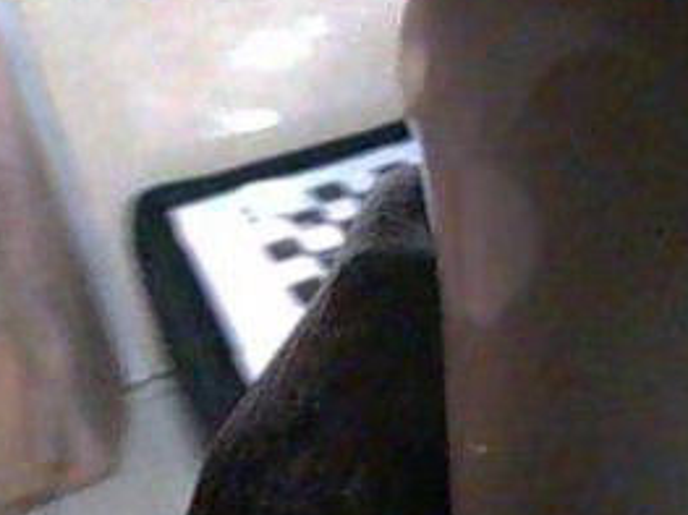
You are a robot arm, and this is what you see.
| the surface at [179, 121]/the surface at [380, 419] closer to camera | the surface at [380, 419] |
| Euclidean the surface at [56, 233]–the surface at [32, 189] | 5 cm |
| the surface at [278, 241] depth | 92 cm |
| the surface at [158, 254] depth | 94 cm |
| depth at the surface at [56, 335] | 98 cm |
